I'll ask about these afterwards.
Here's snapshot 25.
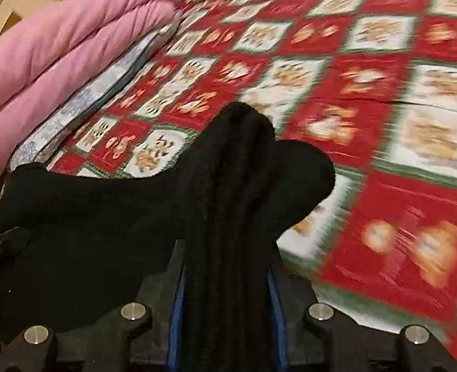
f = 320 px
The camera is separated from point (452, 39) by 267 mm.
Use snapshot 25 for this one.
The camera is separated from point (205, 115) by 383 mm.
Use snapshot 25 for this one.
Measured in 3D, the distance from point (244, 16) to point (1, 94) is 476 mm.
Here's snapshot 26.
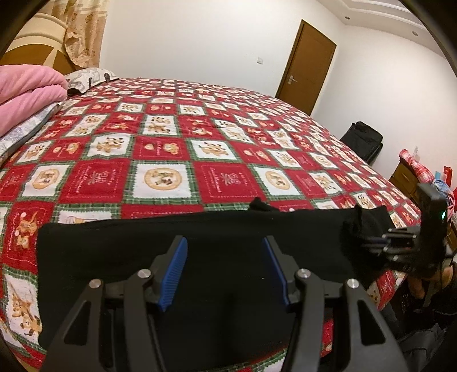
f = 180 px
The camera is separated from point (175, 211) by 192 mm.
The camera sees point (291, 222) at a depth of 202 mm.
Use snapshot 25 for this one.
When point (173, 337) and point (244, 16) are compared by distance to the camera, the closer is point (173, 337).
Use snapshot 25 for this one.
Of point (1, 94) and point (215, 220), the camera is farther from point (1, 94).
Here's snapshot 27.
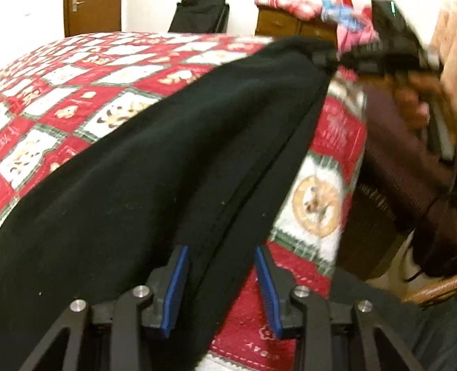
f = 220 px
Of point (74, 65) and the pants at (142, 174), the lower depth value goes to the pants at (142, 174).
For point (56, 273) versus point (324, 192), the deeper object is point (324, 192).
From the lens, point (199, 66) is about 273 mm away.
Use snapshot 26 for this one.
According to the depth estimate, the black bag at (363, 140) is 1763 mm from the camera.
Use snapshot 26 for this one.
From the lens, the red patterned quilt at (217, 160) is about 297 mm away.
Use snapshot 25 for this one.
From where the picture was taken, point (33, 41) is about 481 mm away.
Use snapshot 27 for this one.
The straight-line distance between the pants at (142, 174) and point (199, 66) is 224 mm.
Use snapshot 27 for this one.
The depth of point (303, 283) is 138 mm.
